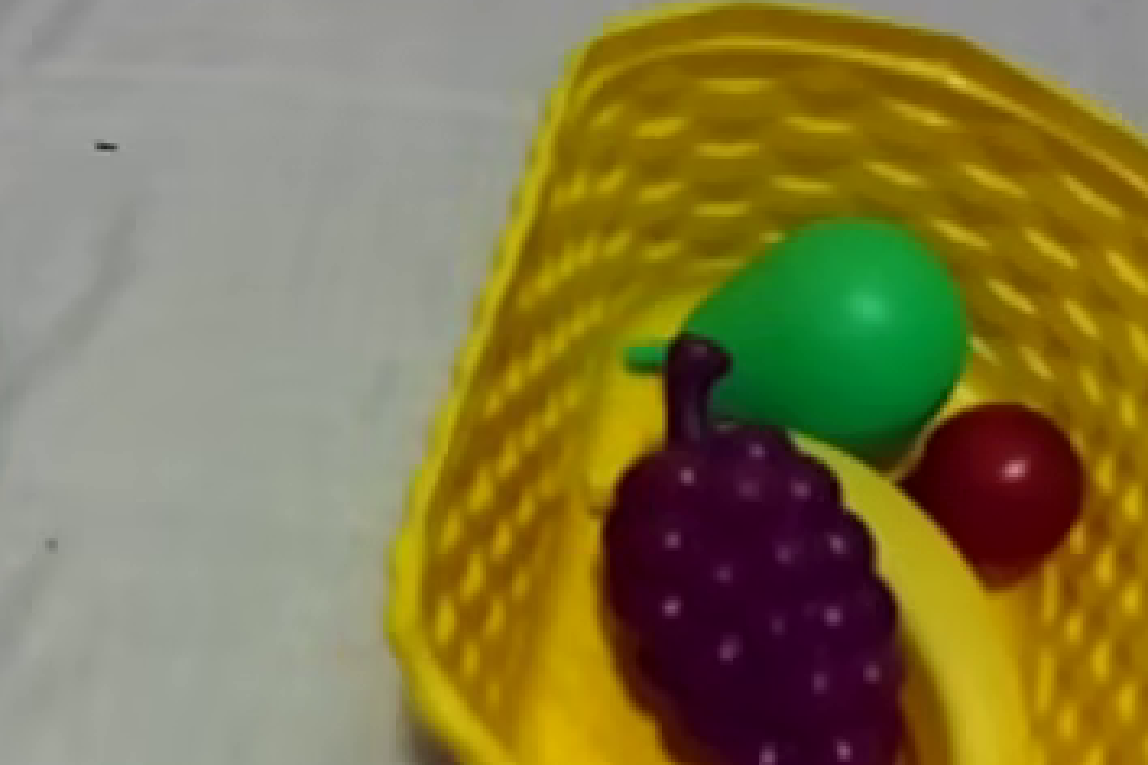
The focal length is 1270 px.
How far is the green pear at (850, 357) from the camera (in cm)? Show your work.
True size ~ 6.3 cm
Endpoints: (753, 260), (923, 430)
Apparent size = sqrt((923 - 753)**2 + (430 - 260)**2) = 240 px
Distance from the camera = focal length * true size / apparent size = 1270 * 6.3 / 240 = 33.3 cm
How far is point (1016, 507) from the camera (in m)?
0.310
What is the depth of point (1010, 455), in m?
0.307
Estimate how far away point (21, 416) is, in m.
0.344
